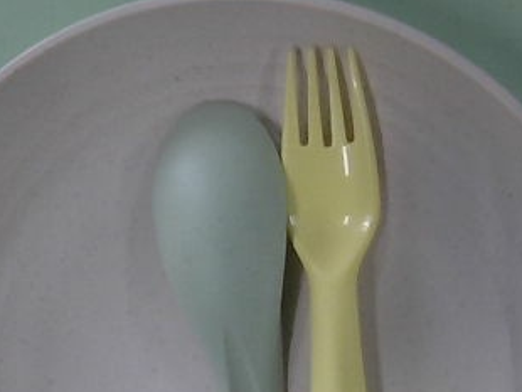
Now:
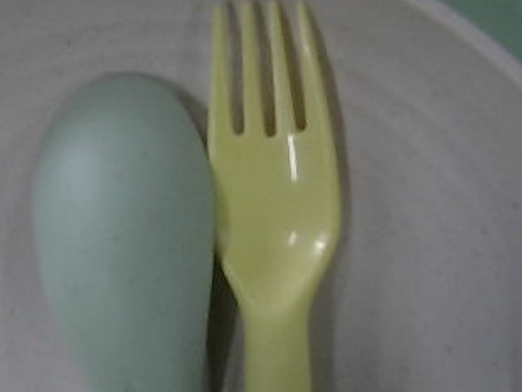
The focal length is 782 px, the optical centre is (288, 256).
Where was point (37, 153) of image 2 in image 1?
[153, 161]
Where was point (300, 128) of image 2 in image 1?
[350, 140]
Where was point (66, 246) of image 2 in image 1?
[178, 228]
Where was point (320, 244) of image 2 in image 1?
[366, 225]
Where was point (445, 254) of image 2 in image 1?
[459, 233]
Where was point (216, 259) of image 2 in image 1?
[288, 236]
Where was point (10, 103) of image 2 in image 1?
[134, 124]
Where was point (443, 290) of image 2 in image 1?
[458, 260]
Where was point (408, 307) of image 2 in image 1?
[431, 273]
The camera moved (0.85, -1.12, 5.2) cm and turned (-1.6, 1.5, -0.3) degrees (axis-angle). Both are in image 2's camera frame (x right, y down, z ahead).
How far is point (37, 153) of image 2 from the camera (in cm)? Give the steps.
Same point in image 1: (153, 161)
Lens distortion: small
With the camera's turn undone = (153, 161) rotated by (1.6, -1.5, 0.3) degrees = (132, 137)
Parallax in x = 132 − 37 = 95 px
Pixels from centre = 132 − 288 = -156 px
Depth = (focal length × move right − pixels from centre × move ahead) / parallax = (782 × 0.85 − (-156) × 5.2) / 95 = (664.7 − (-811.2)) / 95 = 1475.9 / 95 = 15.5 cm
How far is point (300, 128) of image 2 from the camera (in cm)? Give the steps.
Same point in image 1: (350, 140)
Lens distortion: small
With the camera's turn undone = (350, 140) rotated by (1.6, -1.5, 0.3) degrees = (330, 118)
Parallax in x = 330 − 300 = 30 px
Pixels from centre = 330 − 288 = 42 px
Depth = (focal length × move right − pixels from centre × move ahead) / parallax = (782 × 0.85 − 42 × 5.2) / 30 = (664.7 − 218.4) / 30 = 446.3 / 30 = 14.9 cm
